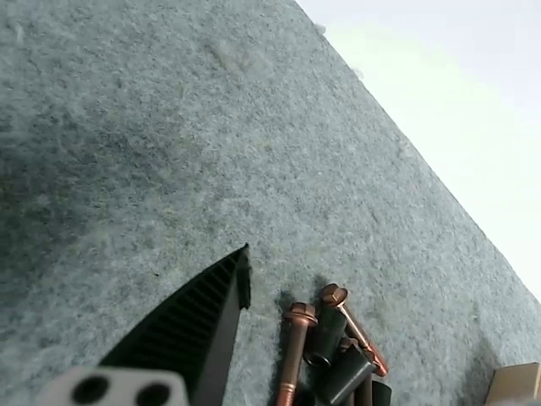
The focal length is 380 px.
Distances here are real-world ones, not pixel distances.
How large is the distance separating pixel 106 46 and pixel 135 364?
0.197 metres

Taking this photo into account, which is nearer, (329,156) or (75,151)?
(75,151)

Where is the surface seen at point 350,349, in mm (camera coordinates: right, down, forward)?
(47, 87, 227)

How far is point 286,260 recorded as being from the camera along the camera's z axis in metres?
0.246

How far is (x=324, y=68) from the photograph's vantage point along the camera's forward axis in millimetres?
393

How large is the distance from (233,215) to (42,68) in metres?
0.123

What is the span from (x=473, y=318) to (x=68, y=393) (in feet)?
1.393

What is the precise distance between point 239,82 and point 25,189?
0.571ft

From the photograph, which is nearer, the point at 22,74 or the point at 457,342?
the point at 22,74

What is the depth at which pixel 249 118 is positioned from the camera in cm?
28.0

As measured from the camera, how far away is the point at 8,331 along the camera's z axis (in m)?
0.137

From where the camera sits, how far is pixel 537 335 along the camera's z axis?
513mm

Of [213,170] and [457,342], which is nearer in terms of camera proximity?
[213,170]

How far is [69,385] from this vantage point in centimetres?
6.7

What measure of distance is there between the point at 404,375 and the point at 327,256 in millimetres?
104

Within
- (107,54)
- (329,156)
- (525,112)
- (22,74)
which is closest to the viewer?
(22,74)

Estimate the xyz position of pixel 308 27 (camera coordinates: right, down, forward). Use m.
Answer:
(0.040, -0.186, 0.407)

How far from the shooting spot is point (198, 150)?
233mm

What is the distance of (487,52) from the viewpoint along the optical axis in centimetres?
38.6

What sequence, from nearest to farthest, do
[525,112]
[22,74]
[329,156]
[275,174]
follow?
[22,74] → [275,174] → [329,156] → [525,112]

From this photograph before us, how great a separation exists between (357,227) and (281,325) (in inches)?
5.05

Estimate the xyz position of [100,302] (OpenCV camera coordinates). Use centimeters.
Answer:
(-7.2, 4.2, 16.2)

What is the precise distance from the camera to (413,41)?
1.315 feet
